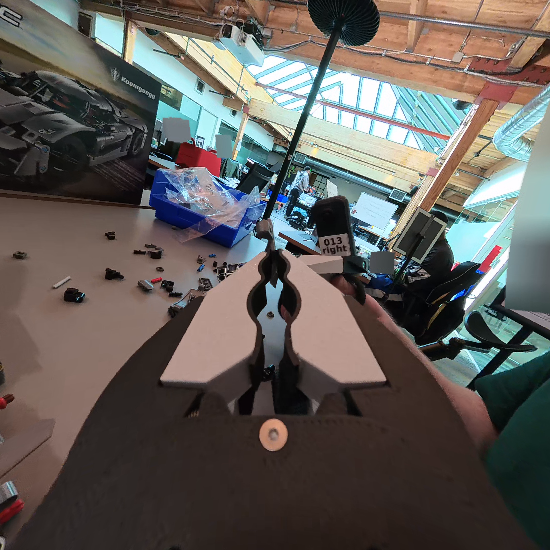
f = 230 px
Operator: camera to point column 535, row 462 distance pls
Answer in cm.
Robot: About 22.6 cm.
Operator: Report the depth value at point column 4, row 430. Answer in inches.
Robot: About 5.1 in.
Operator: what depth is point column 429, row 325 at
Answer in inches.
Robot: About 70.2 in.
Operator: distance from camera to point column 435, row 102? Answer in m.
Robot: About 4.017 m.
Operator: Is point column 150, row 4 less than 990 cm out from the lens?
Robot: Yes.
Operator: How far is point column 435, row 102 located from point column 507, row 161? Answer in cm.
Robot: About 194.8 cm.
